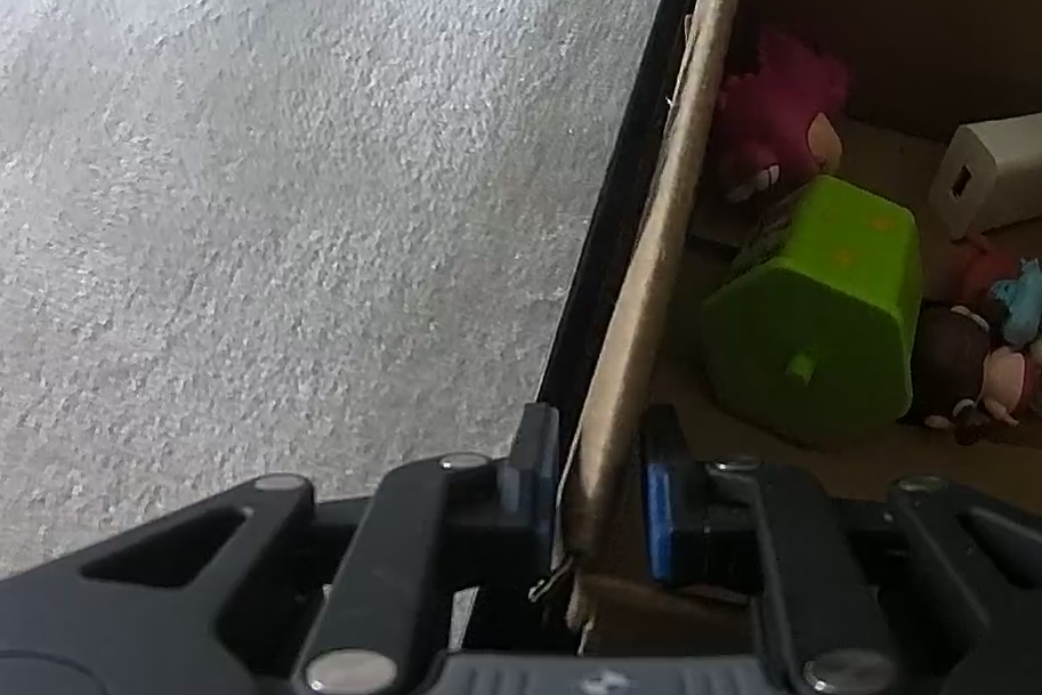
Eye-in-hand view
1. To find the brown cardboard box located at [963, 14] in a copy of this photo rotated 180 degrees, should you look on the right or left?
left
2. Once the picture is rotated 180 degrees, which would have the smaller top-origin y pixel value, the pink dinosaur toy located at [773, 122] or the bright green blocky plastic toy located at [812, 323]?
the bright green blocky plastic toy
